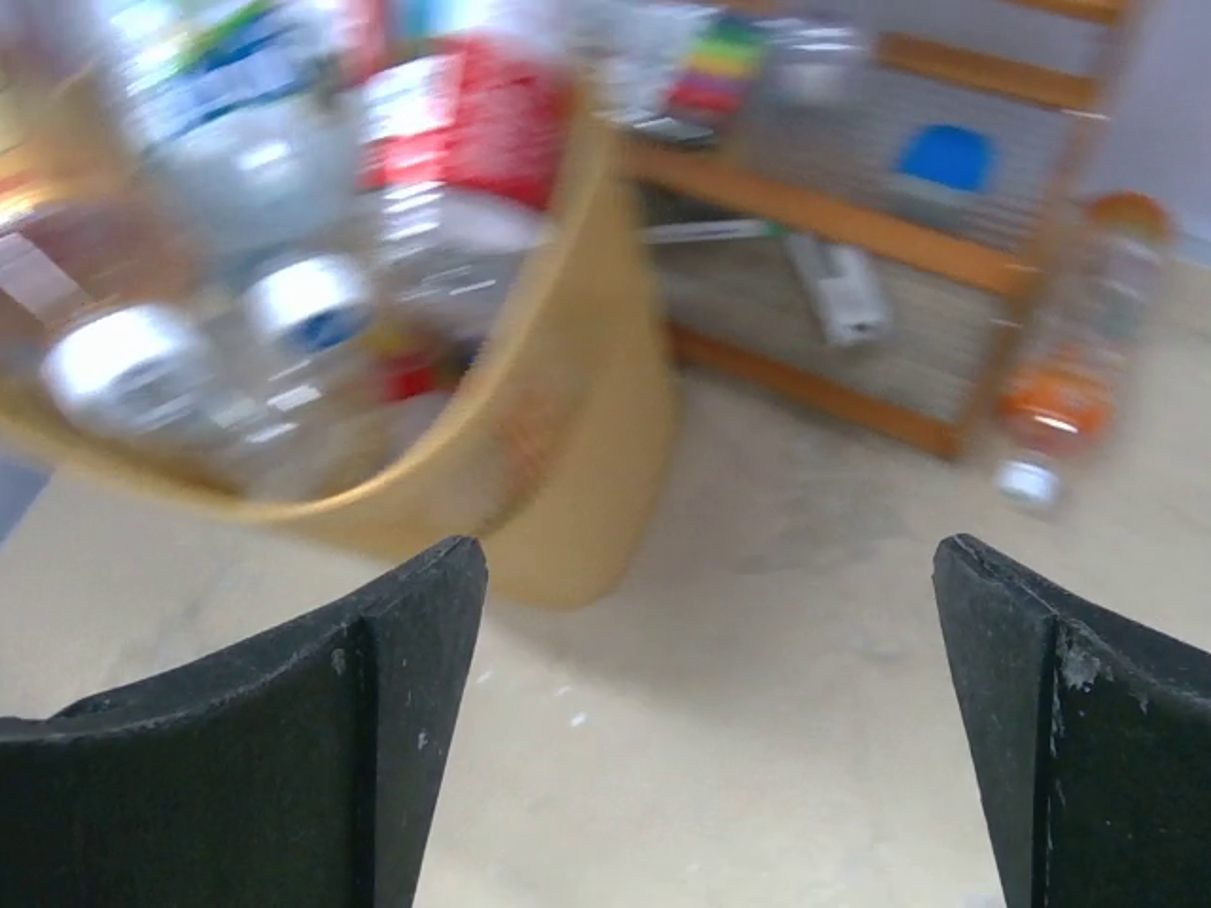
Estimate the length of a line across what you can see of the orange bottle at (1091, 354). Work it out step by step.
Real span ≈ 5.9 cm
Opposite edges: (1035, 329), (1124, 369)
Span in the image = √((1124 − 1035)² + (369 − 329)²) = 98 px
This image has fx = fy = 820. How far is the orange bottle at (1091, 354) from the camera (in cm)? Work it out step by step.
Depth = focal length × real span ÷ span in the image = 820 × 5.9 ÷ 98 = 49.4 cm
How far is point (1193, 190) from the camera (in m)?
0.57
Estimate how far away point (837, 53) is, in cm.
42.6
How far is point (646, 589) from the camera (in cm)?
54.9
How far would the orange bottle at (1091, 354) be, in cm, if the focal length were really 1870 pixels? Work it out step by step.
Depth = focal length × real span ÷ span in the image = 1870 × 5.9 ÷ 98 = 112.6 cm
